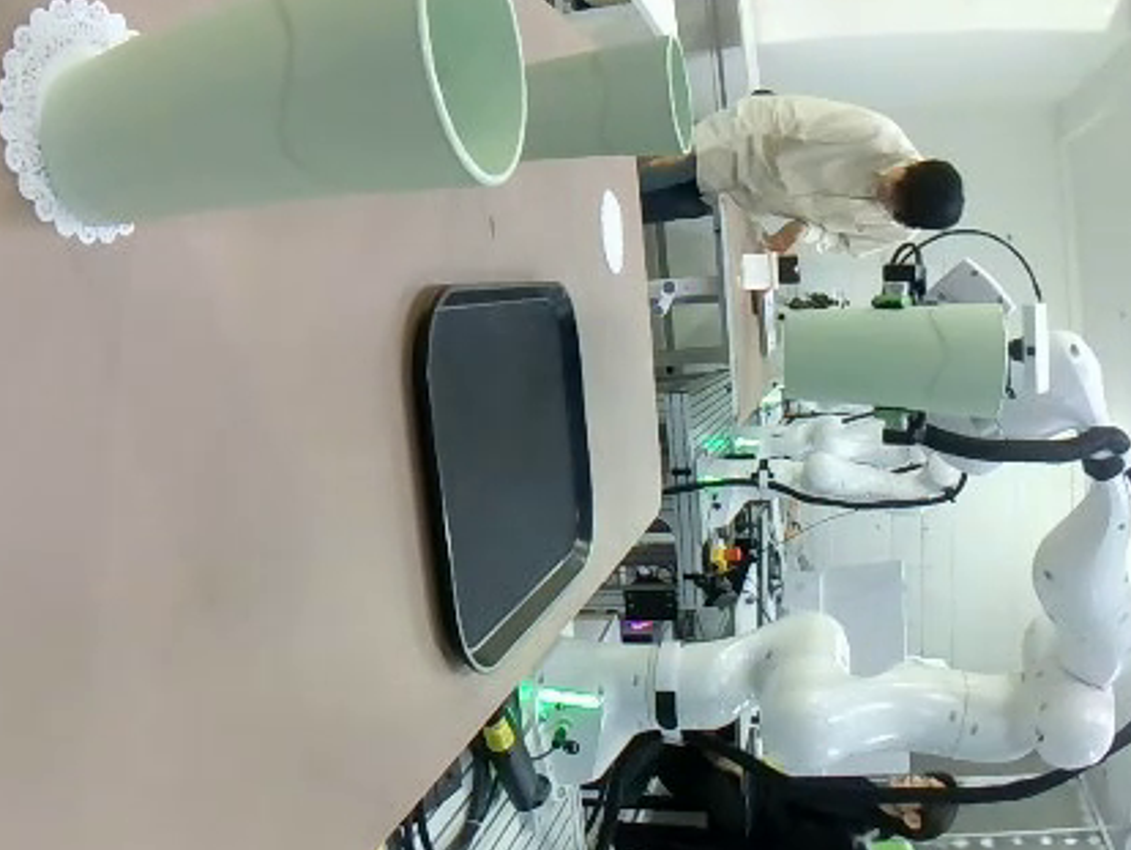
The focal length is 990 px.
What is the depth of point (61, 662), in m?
0.31
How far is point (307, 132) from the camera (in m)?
0.27
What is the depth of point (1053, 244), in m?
4.22
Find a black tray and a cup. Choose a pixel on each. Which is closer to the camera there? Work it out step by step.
Black tray: at (495, 345), depth ≈ 68.5 cm
Cup: at (364, 77), depth ≈ 25.1 cm
Compare the depths: 25.1 < 68.5
Closer to the camera: cup
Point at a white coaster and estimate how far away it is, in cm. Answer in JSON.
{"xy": [66, 31], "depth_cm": 28.7}
